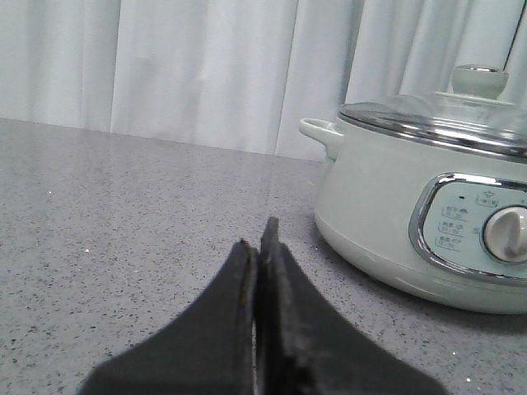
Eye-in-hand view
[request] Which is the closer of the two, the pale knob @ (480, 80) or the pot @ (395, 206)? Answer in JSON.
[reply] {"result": "pot"}
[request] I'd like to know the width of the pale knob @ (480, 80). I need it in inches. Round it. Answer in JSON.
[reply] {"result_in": 1}
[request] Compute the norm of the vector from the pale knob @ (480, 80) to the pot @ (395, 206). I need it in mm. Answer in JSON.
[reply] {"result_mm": 149}
